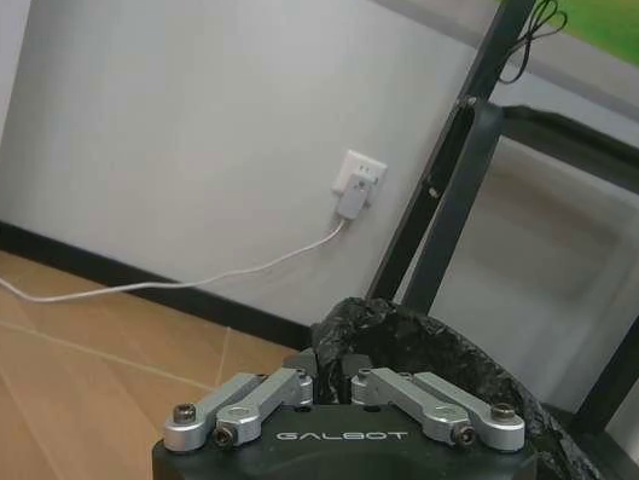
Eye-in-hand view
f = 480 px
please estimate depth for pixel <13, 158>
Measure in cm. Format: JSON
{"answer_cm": 88.5}
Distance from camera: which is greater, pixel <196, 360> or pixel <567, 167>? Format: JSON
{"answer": "pixel <567, 167>"}
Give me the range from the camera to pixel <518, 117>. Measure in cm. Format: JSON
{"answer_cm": 68.2}
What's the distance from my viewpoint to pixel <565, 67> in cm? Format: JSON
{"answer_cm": 91.7}
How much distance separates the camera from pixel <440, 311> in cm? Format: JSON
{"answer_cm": 103.9}
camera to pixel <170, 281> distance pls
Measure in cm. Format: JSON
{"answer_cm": 97.0}
